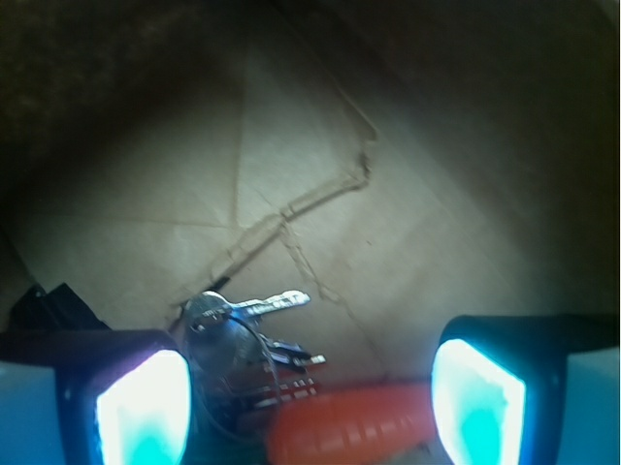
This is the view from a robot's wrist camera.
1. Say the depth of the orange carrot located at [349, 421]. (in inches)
4.5 inches
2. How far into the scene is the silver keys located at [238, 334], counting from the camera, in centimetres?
13.0 centimetres
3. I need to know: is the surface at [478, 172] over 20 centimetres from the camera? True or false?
False
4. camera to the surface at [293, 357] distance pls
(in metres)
0.132 metres
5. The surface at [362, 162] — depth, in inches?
5.3 inches
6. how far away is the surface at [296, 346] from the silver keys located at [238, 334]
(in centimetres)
2.5 centimetres
